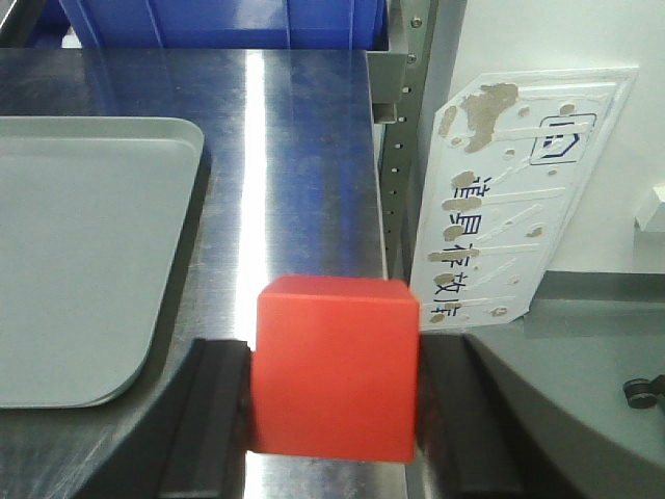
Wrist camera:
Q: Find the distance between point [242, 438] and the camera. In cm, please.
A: approx. 9.6 cm
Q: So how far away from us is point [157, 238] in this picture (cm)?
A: approx. 35.5 cm
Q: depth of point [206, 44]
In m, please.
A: approx. 0.547 m
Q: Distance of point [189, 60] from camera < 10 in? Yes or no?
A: no
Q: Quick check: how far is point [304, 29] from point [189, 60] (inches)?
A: approx. 4.8 in
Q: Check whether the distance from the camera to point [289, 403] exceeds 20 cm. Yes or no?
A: no
